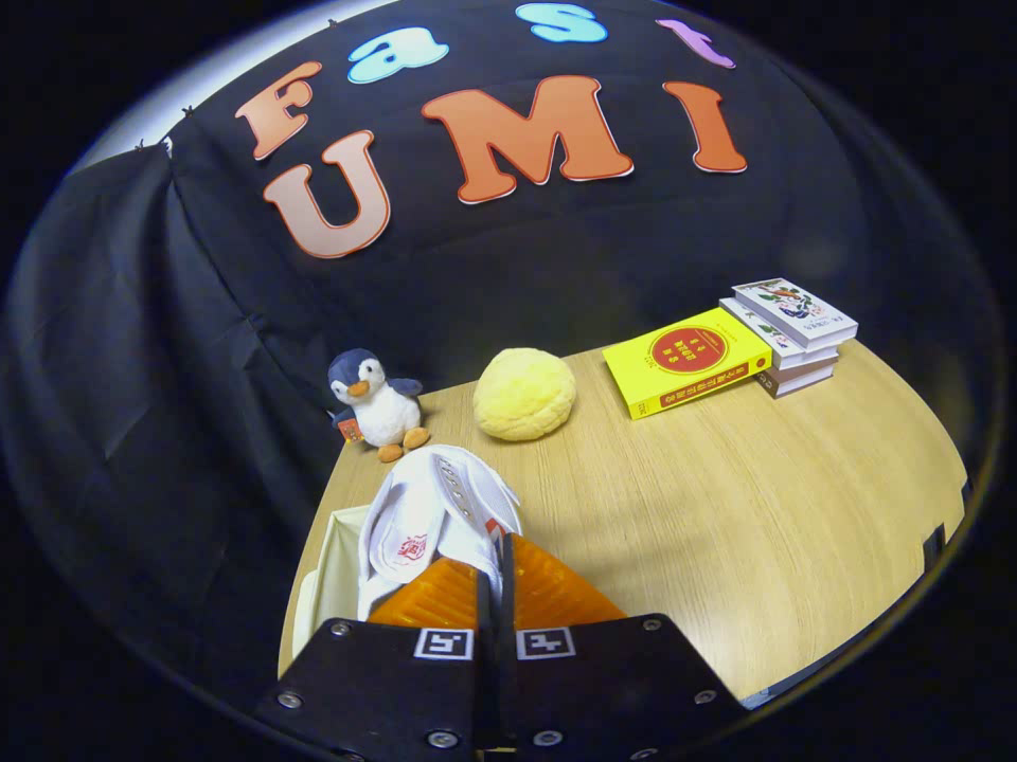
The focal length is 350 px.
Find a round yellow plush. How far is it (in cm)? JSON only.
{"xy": [528, 384], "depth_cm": 49.6}
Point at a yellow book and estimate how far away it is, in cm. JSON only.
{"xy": [697, 356], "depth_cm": 50.0}
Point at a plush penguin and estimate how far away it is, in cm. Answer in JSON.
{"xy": [377, 398], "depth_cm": 56.9}
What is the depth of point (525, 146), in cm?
48.6
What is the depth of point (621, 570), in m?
0.329
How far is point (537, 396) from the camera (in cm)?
49.4
